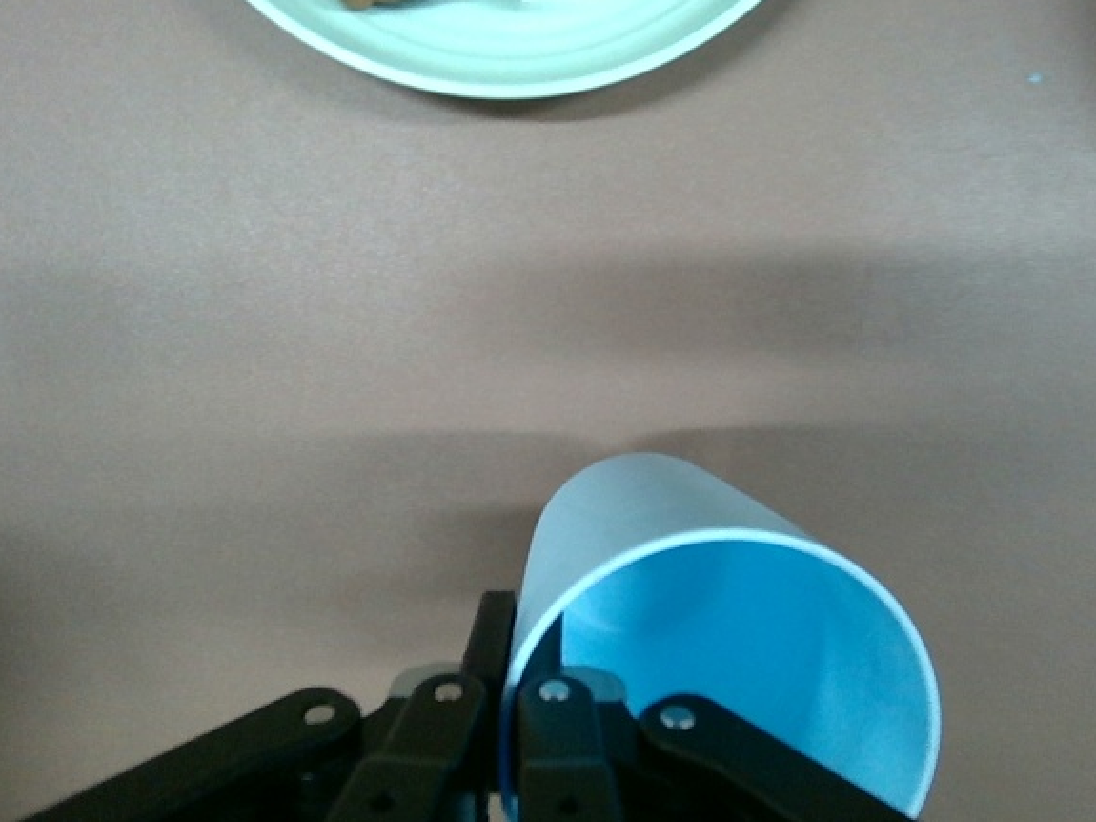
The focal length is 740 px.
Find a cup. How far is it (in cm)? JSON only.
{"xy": [685, 590], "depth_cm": 20.5}
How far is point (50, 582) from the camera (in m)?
0.240
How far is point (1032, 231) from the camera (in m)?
0.220
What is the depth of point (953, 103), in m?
0.213
